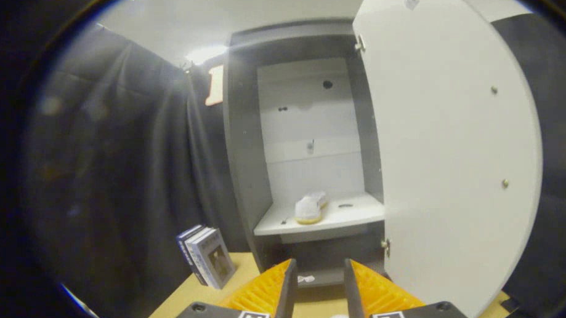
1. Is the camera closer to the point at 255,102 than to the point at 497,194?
Nope.
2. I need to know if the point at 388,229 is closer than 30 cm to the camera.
Nope.
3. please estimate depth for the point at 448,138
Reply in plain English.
Looking through the camera, the point at 448,138 is about 19.3 cm away.
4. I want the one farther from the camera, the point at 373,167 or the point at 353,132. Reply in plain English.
Of the pair the point at 373,167 and the point at 353,132, the one farther out is the point at 353,132.
